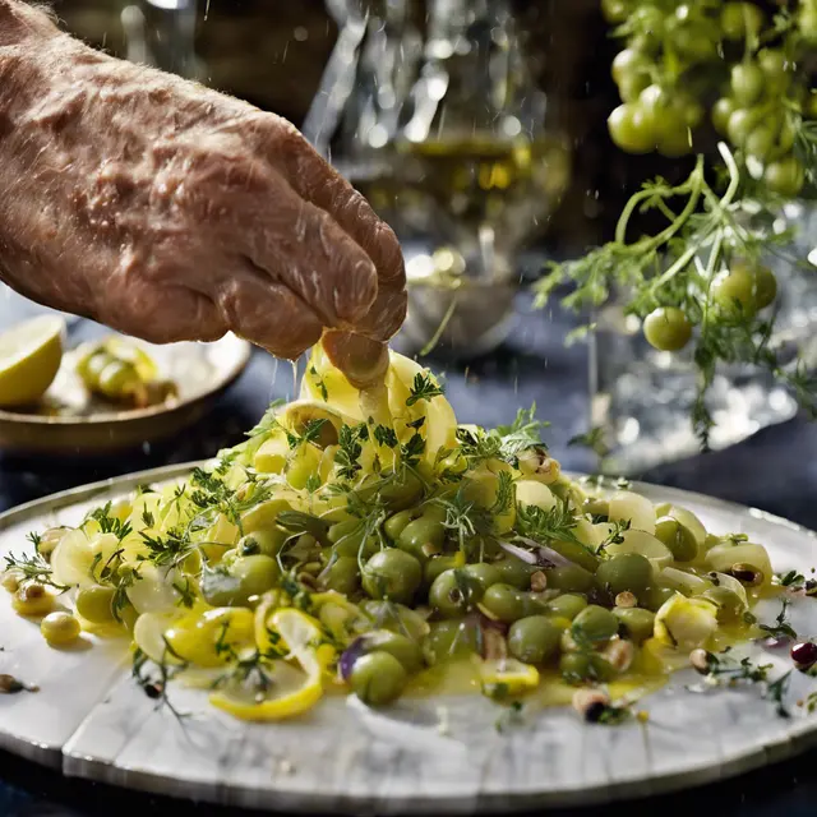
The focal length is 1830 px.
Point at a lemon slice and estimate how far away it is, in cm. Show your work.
Position in the image: (276, 698)
Endpoints: (215, 706), (322, 686)
Apparent size = √((322 − 215)² + (706 − 686)²) = 109 px
Actual size ≈ 3.7 cm
Distance from the camera = focal length × actual size ÷ apparent size = 1830 × 3.7 ÷ 109 = 62.1 cm
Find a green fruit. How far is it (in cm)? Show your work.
Position in the image: (392, 576)
Endpoints: (363, 575), (421, 577)
Apparent size = √((421 − 363)² + (577 − 575)²) = 58 px
Actual size ≈ 2.2 cm
Distance from the camera = focal length × actual size ÷ apparent size = 1830 × 2.2 ÷ 58 = 69.4 cm
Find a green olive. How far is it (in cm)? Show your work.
Position in the image: (241, 581)
Endpoints: (204, 598), (277, 564)
Apparent size = √((277 − 204)² + (598 − 564)²) = 81 px
Actual size ≈ 2.9 cm
Distance from the camera = focal length × actual size ÷ apparent size = 1830 × 2.9 ÷ 81 = 65.5 cm
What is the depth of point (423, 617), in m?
0.67
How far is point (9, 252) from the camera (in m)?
0.69
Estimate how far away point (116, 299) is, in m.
0.66
